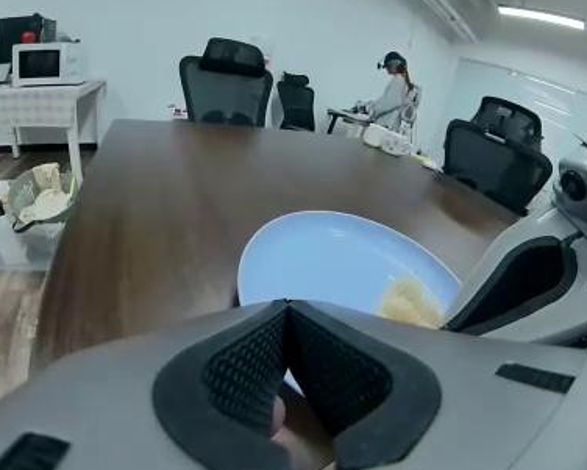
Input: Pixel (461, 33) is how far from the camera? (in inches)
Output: The depth is 148 in.
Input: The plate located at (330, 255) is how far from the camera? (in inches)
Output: The depth is 12 in.
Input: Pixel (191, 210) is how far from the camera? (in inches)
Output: The depth is 12 in.
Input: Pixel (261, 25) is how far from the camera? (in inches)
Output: The depth is 87 in.
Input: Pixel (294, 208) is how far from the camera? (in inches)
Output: The depth is 15 in.
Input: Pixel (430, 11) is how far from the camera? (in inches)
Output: The depth is 129 in.
